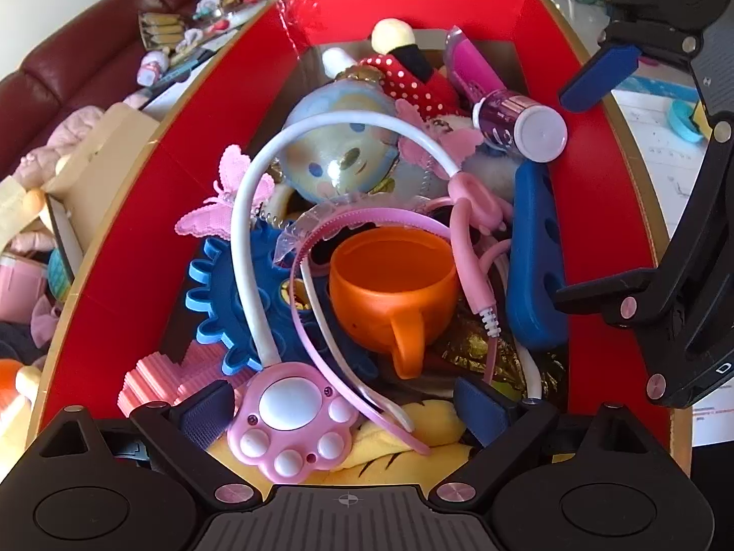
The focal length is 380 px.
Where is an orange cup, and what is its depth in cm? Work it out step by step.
Pixel: (393, 279)
Edges: (331, 257), (448, 323)
Size in the image = sqrt((448 - 331)**2 + (323 - 257)**2) = 134 px
True size ~ 6.7 cm
Distance from the camera = focal length * true size / size in the image = 380 * 6.7 / 134 = 19.0 cm
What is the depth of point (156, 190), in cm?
21.1
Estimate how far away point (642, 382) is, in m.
0.100
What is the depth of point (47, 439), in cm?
6.6
